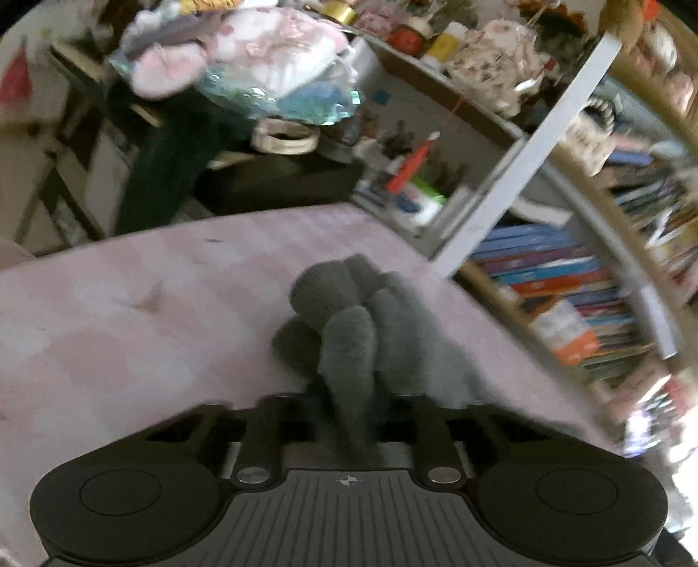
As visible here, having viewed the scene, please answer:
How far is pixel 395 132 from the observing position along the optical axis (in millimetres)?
665

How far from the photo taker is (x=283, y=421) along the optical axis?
0.083m

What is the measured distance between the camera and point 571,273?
21.53 inches

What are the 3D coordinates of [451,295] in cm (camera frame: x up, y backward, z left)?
(1.0, -48.9, -15.7)

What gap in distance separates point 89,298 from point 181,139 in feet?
0.768

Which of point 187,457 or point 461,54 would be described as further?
point 461,54

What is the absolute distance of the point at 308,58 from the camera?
1.038ft

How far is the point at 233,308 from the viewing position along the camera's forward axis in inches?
7.38

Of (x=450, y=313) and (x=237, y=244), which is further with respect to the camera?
(x=450, y=313)

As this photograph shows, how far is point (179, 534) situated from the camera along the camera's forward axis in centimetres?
3.9

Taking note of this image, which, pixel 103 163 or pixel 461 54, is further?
pixel 103 163

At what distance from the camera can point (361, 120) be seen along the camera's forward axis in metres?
0.439

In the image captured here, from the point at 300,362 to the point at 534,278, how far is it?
560 millimetres

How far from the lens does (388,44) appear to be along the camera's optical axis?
503 mm

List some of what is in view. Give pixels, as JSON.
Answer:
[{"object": "grey fabric", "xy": [349, 332]}]

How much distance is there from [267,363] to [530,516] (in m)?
0.151

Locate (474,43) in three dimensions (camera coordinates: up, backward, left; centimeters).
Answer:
(45.3, -40.6, -21.9)

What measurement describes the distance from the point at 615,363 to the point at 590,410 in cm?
12.7
